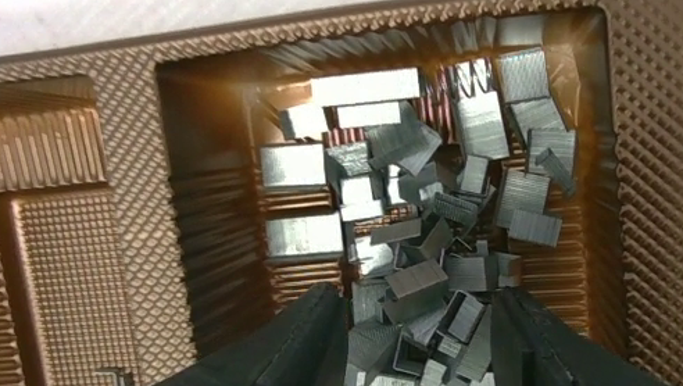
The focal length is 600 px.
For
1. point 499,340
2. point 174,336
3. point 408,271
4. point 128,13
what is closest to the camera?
point 499,340

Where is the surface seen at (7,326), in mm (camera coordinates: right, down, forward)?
(-106, 44, 208)

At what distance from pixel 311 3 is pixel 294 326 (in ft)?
0.332

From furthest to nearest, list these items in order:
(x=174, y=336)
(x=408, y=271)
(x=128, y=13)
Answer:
(x=128, y=13) → (x=408, y=271) → (x=174, y=336)

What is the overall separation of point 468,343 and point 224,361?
9.0 centimetres

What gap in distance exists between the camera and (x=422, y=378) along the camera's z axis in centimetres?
17.0

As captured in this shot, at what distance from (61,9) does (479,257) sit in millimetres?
145

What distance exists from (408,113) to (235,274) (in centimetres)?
6.3

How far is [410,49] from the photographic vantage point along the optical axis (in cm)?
14.7

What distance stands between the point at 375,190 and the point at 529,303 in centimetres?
6.2

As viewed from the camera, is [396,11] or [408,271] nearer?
[396,11]

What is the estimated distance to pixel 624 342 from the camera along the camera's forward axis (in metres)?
0.123

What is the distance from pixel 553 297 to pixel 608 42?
0.076 m

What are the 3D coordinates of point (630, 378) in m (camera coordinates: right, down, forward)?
(0.042, 0.027, 0.081)

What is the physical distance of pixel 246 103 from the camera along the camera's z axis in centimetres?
17.6

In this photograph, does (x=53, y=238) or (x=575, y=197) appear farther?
(x=53, y=238)

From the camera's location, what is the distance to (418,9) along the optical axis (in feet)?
0.416

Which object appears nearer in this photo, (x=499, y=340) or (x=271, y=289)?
(x=499, y=340)

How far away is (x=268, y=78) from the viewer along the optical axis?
0.171 metres

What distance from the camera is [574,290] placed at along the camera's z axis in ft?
0.525

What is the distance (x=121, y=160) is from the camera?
5.63 inches

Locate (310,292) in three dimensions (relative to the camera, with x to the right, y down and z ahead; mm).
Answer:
(-6, 22, 136)

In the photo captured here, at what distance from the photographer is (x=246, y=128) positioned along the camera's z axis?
6.93 inches
